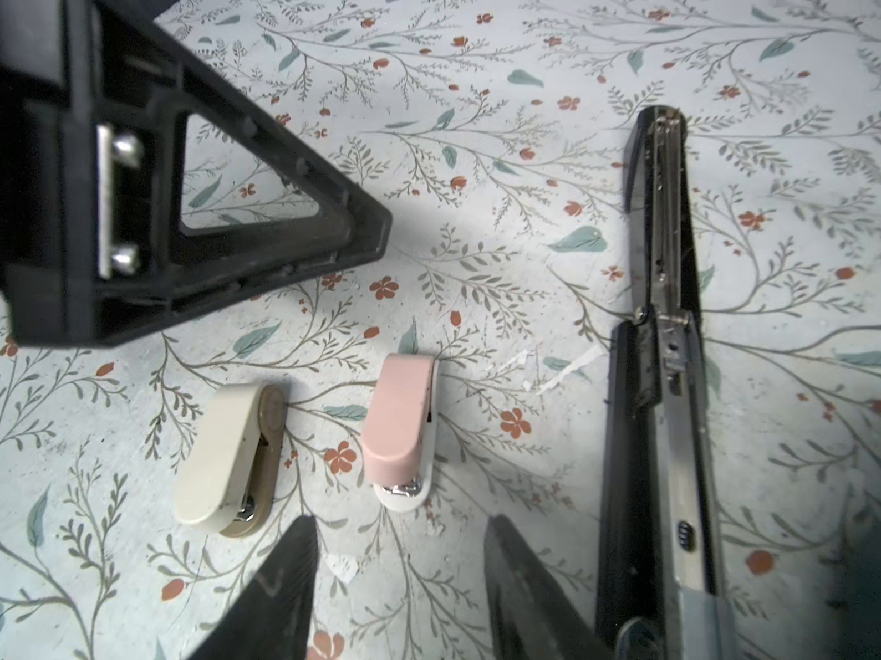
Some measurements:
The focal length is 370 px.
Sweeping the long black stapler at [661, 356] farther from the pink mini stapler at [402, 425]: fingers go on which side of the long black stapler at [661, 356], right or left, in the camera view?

left

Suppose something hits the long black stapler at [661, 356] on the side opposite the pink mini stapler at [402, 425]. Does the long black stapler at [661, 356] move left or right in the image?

left

